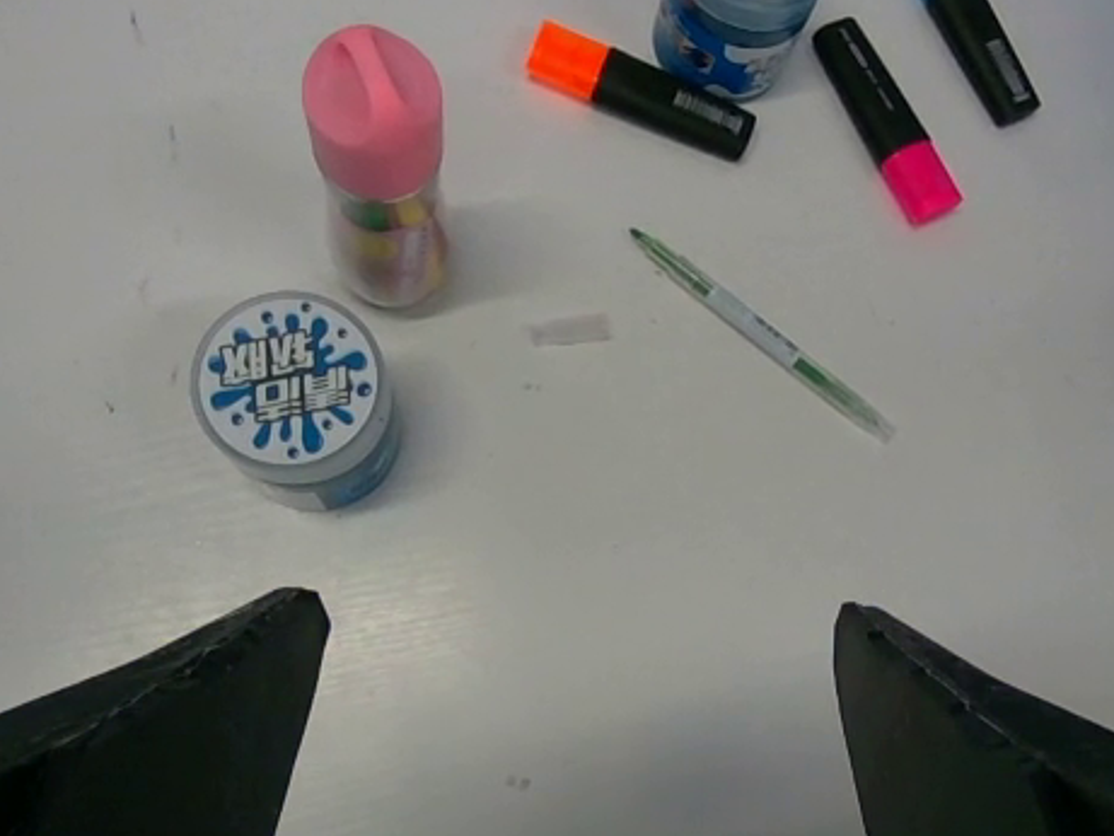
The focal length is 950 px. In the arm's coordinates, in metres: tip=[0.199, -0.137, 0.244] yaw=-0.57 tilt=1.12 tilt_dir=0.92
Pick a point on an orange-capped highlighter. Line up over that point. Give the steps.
Orange-capped highlighter: at (571, 61)
Where the gripper would land: (492, 684)
Error right in the image: about 0.022 m
Error up in the image: about 0.267 m
Image right, in the arm's axes = (cos(yaw), sin(yaw)) = (cos(-0.57), sin(-0.57)) = (0.842, -0.540)
Image up, in the arm's axes = (-sin(yaw), cos(yaw)) = (0.540, 0.842)
Move = error right * image right + error up * image up = 0.022 * (0.842, -0.540) + 0.267 * (0.540, 0.842) = (0.163, 0.213) m
Goal = tip + move = (0.199, -0.137) + (0.163, 0.213) = (0.362, 0.076) m
Length of the move = sqrt(0.163^2 + 0.213^2) = 0.268 m
Lined up before the move (within 0.02 m)? 0.268 >= 0.02, so no
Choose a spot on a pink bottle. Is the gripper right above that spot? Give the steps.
Pink bottle: at (373, 90)
Where the gripper would land: (492, 684)
Error right in the image: about -0.048 m
Error up in the image: about 0.162 m
Image right, in the arm's axes = (cos(yaw), sin(yaw)) = (cos(-0.57), sin(-0.57)) = (0.842, -0.540)
Image up, in the arm's axes = (-sin(yaw), cos(yaw)) = (0.540, 0.842)
Move = error right * image right + error up * image up = -0.048 * (0.842, -0.540) + 0.162 * (0.540, 0.842) = (0.047, 0.162) m
Goal = tip + move = (0.199, -0.137) + (0.047, 0.162) = (0.246, 0.025) m
Length of the move = sqrt(0.047^2 + 0.162^2) = 0.169 m
Lined up (within 0.02 m)? 0.169 >= 0.02, so no
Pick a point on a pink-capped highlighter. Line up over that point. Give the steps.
Pink-capped highlighter: at (892, 134)
Where the gripper would land: (492, 684)
Error right in the image: about 0.170 m
Error up in the image: about 0.249 m
Image right, in the arm's axes = (cos(yaw), sin(yaw)) = (cos(-0.57), sin(-0.57)) = (0.842, -0.540)
Image up, in the arm's axes = (-sin(yaw), cos(yaw)) = (0.540, 0.842)
Move = error right * image right + error up * image up = 0.170 * (0.842, -0.540) + 0.249 * (0.540, 0.842) = (0.278, 0.118) m
Goal = tip + move = (0.199, -0.137) + (0.278, 0.118) = (0.477, -0.019) m
Length of the move = sqrt(0.278^2 + 0.118^2) = 0.302 m
Lined up before the move (within 0.02 m)? 0.302 >= 0.02, so no
